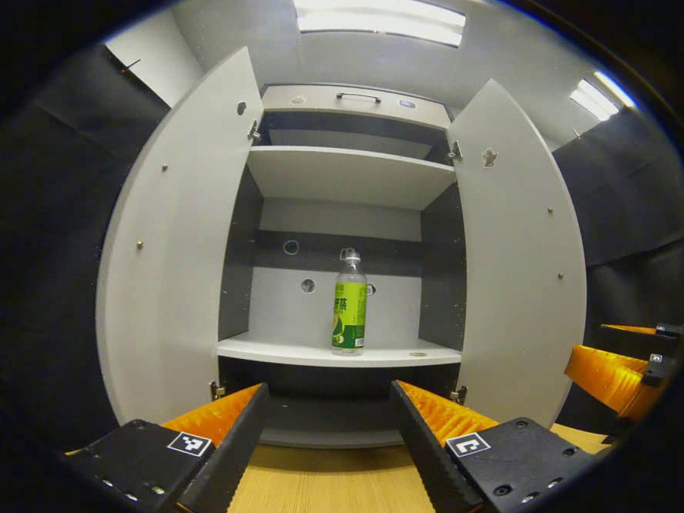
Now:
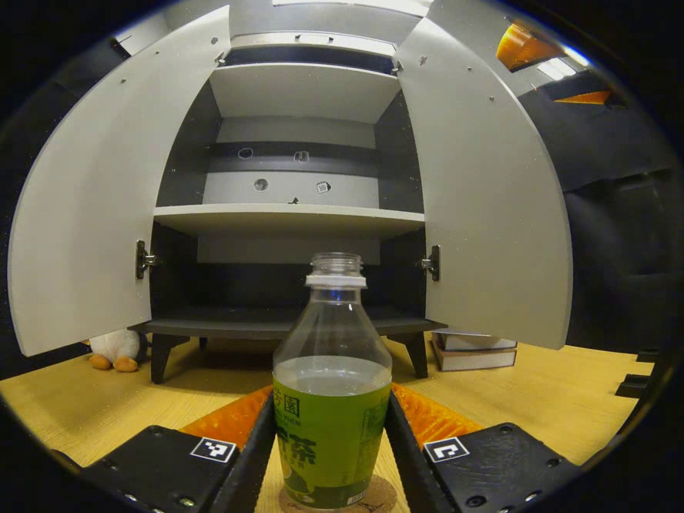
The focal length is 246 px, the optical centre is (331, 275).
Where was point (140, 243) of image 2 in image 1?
[212, 383]
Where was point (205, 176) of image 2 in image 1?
[251, 272]
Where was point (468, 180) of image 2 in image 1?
[506, 344]
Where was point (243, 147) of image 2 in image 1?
[287, 239]
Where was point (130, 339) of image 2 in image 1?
hidden
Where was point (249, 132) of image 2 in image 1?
[294, 221]
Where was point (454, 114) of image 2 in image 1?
[512, 262]
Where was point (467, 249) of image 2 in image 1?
[488, 398]
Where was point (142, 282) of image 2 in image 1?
hidden
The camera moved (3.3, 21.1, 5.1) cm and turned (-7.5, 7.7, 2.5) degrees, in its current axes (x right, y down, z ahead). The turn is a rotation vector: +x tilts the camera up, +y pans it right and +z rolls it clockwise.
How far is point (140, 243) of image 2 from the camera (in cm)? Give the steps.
Same point in image 1: (212, 383)
Lens distortion: too large to triangulate
Estimated depth ≈ 25.6 cm
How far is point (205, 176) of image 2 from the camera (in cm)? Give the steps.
Same point in image 1: (251, 272)
Lens distortion: too large to triangulate
Estimated depth ≈ 52.8 cm
